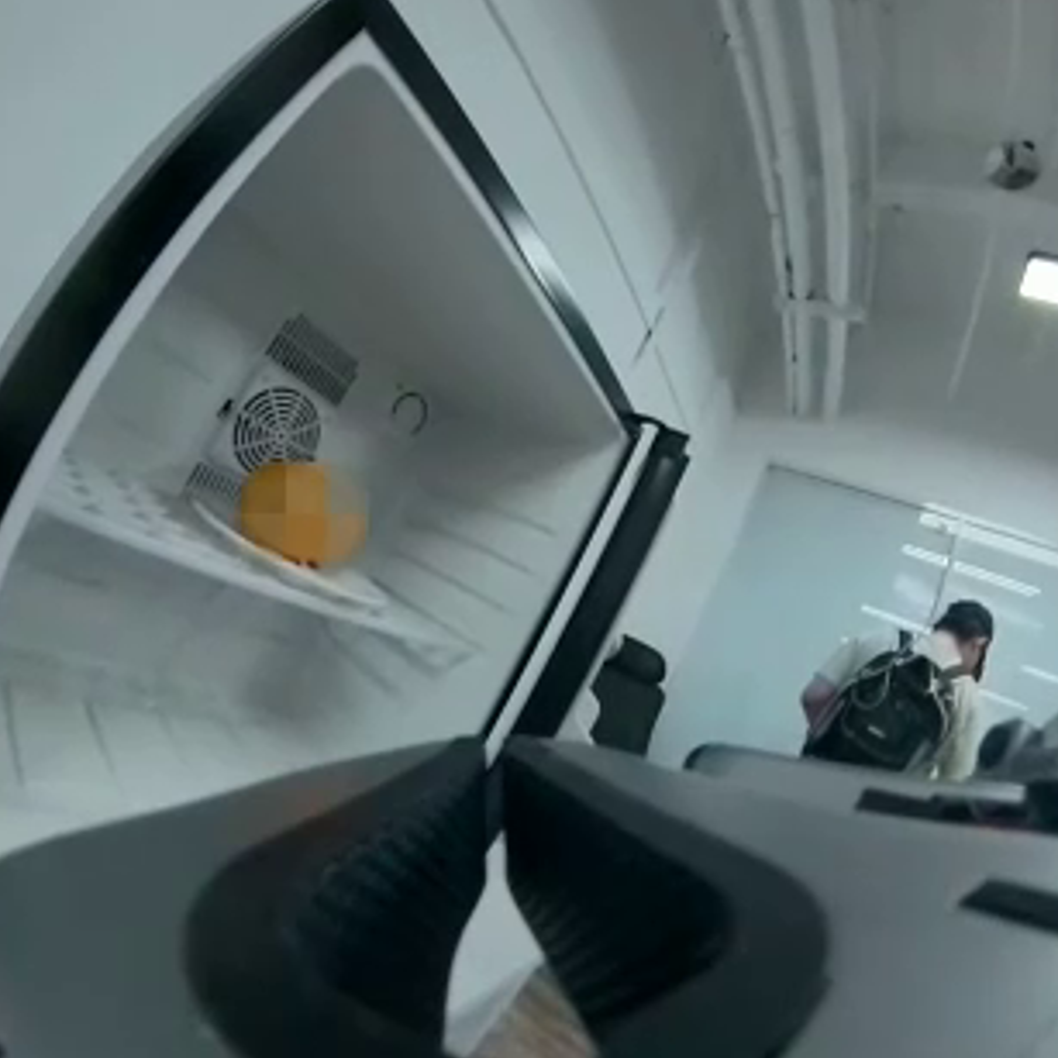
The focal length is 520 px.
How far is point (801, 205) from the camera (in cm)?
163.8
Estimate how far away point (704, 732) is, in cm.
269.7
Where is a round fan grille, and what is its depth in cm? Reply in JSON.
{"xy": [277, 429], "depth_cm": 41.7}
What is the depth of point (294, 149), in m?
0.262
